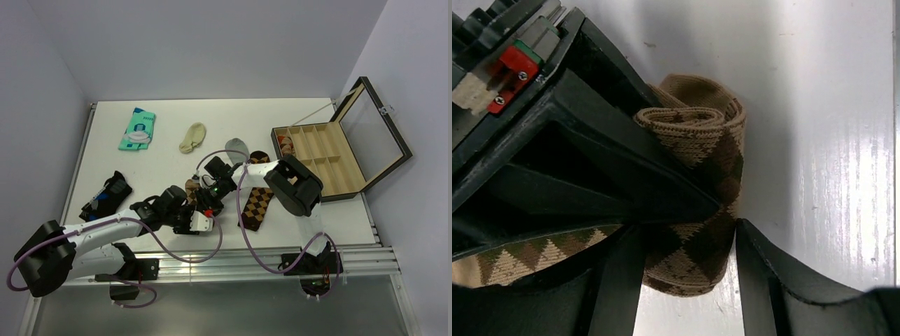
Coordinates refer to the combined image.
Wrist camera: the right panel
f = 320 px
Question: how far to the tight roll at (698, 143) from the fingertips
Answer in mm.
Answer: The Euclidean distance from the gripper fingertips to the tight roll at (698, 143) is 46 mm.

